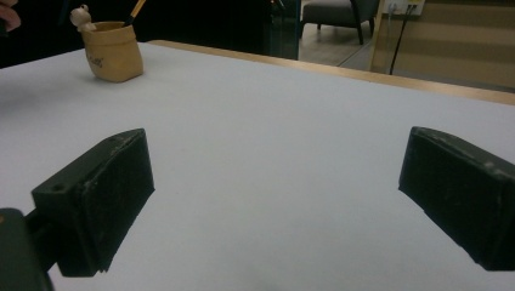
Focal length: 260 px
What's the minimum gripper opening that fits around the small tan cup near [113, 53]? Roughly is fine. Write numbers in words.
eight centimetres
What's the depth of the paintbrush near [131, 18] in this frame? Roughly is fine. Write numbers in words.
forty centimetres
